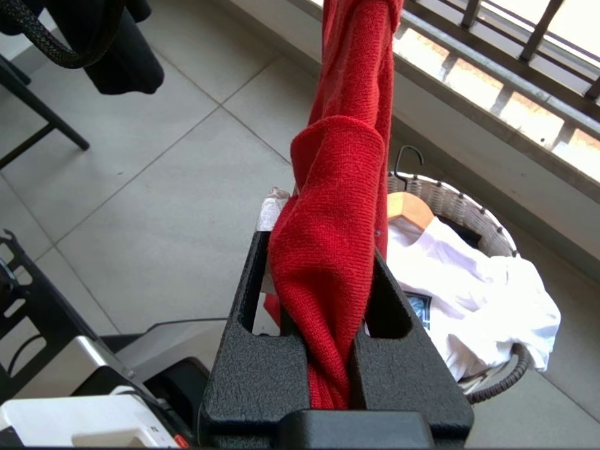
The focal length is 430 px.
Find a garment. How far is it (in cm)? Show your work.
Pixel: (494, 308)
Edge pixels: (430, 318), (526, 261)
Size in pixels = √((526 - 430)² + (318 - 261)²) = 112 px
Physical size ≈ 15.7 cm
Distance = focal length · physical size / size in pixels = 430 · 15.7 / 112 = 60.3 cm
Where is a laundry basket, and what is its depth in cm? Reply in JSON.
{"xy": [450, 202], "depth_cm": 67.7}
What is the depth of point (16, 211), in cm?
120.3
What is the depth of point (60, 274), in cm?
110.1
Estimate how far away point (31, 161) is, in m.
1.260
